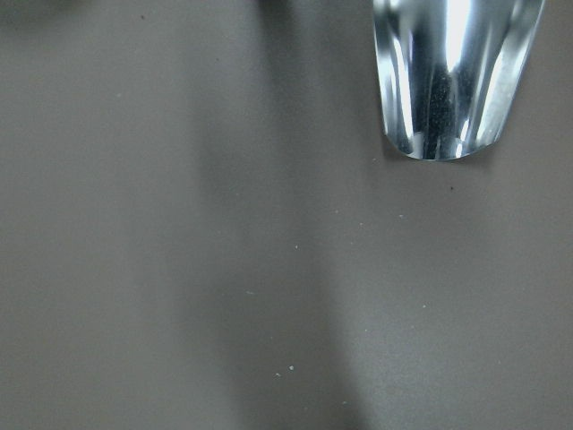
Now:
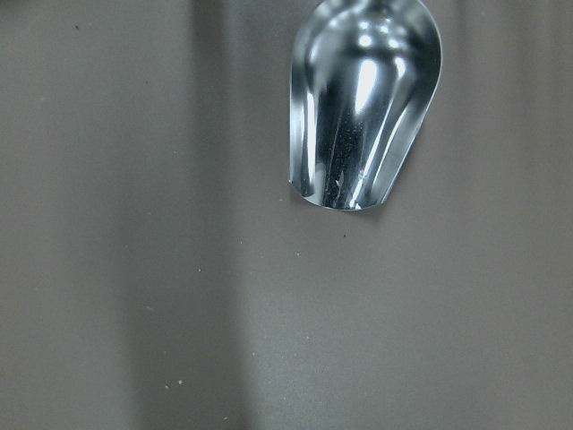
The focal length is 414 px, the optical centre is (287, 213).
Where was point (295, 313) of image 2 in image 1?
[405, 281]
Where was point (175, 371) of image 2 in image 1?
[284, 356]
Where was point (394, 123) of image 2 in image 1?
[496, 52]
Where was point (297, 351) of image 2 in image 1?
[414, 323]
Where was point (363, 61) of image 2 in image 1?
out of view
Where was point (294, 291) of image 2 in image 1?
[401, 258]
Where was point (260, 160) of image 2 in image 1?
[346, 121]
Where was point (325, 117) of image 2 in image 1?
[415, 60]
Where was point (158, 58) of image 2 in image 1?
[226, 32]
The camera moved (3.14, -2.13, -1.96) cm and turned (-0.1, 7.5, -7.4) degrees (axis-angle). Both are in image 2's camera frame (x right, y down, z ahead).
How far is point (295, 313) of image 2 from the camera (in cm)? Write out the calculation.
In image 1: (405, 281)
Lens distortion: small
Corrected for the turn = (405, 281) rotated by (0.1, -7.5, 7.4) degrees = (339, 289)
Parallax in x = 339 - 295 = 44 px
Pixels from centre = 339 - 287 = 52 px
Depth = (focal length × move right - pixels from centre × move ahead) / parallax = (414 × 3.14 - 52 × (-1.96)) / 44 = (1299.96 - (-101.92)) / 44 = 1401.88 / 44 = 31.9 cm
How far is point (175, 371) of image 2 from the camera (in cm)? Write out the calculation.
In image 1: (284, 356)
Lens distortion: small
Corrected for the turn = (284, 356) rotated by (0.1, -7.5, 7.4) degrees = (211, 352)
Parallax in x = 211 - 175 = 36 px
Pixels from centre = 211 - 287 = -76 px
Depth = (focal length × move right - pixels from centre × move ahead) / parallax = (414 × 3.14 - (-76) × (-1.96)) / 36 = (1299.96 - 148.96) / 36 = 1151 / 36 = 32.0 cm
